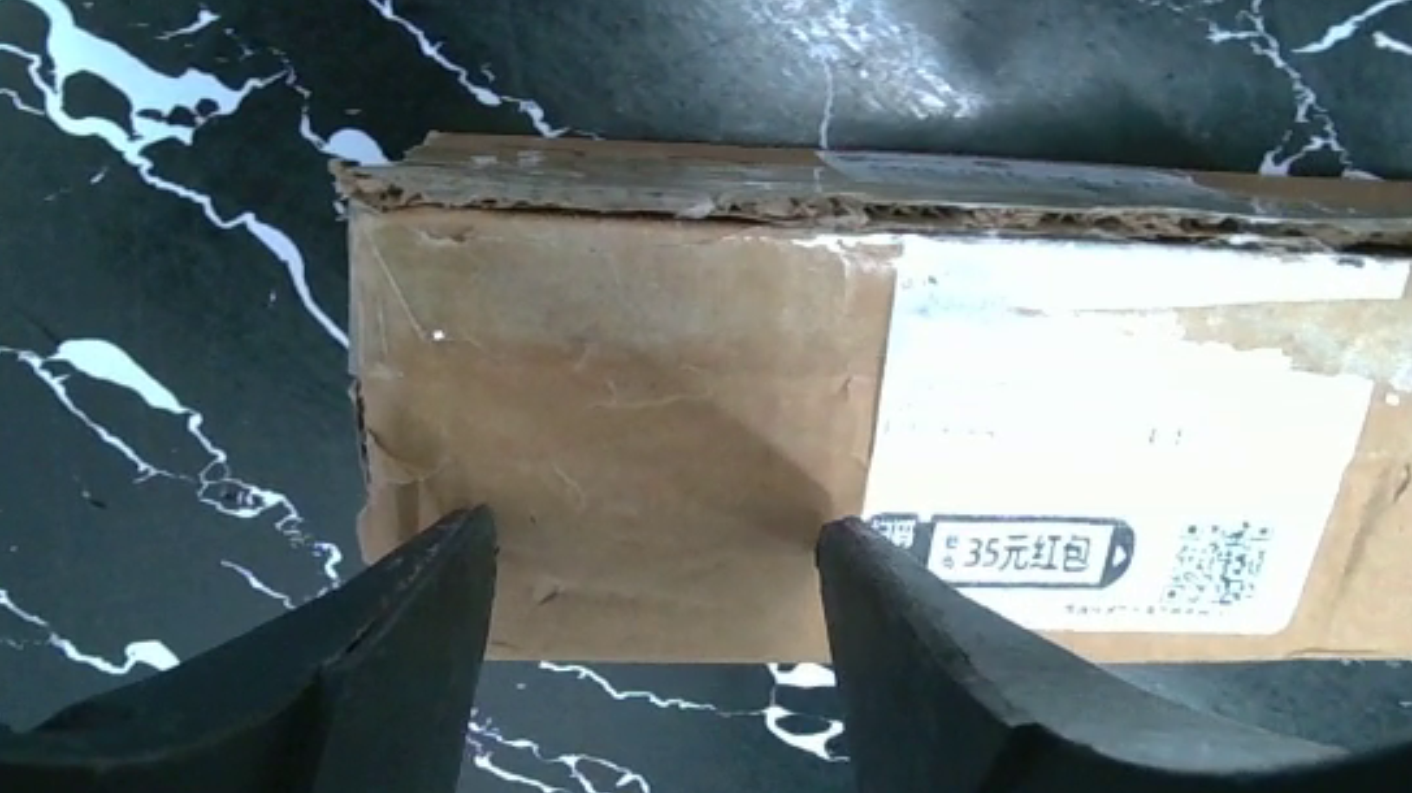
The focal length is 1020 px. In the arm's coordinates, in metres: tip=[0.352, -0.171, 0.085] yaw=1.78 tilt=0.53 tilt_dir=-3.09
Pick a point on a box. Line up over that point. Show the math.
Box: pixel (1168, 414)
Spot straight below the gripper: (648, 529)
Gap right in the picture ≈ 0.076 m
Gap up in the picture ≈ 0.018 m
Picture right, in the arm's axes = (cos(yaw), sin(yaw)) = (cos(1.78), sin(1.78)) = (-0.208, 0.978)
Picture up, in the arm's axes = (-sin(yaw), cos(yaw)) = (-0.978, -0.208)
Move = gap right · picture right + gap up · picture up = 0.076 · (-0.208, 0.978) + 0.018 · (-0.978, -0.208) = (-0.033, 0.071) m
New position = tip + move = (0.352, -0.171) + (-0.033, 0.071) = (0.319, -0.100) m
Length of the move = √((-0.033)² + 0.071²) = 0.078 m
Lined up before moving (within 0.02 m)? 0.078 ≥ 0.02, so no
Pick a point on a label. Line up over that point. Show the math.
Label: pixel (1093, 469)
Spot straight below the gripper: (648, 529)
Gap right in the picture ≈ 0.066 m
Gap up in the picture ≈ 0.008 m
Picture right, in the arm's axes = (cos(yaw), sin(yaw)) = (cos(1.78), sin(1.78)) = (-0.208, 0.978)
Picture up, in the arm's axes = (-sin(yaw), cos(yaw)) = (-0.978, -0.208)
Move = gap right · picture right + gap up · picture up = 0.066 · (-0.208, 0.978) + 0.008 · (-0.978, -0.208) = (-0.022, 0.063) m
New position = tip + move = (0.352, -0.171) + (-0.022, 0.063) = (0.330, -0.108) m
Length of the move = √((-0.022)² + 0.063²) = 0.067 m
Lined up before moving (within 0.02 m)? 0.067 ≥ 0.02, so no
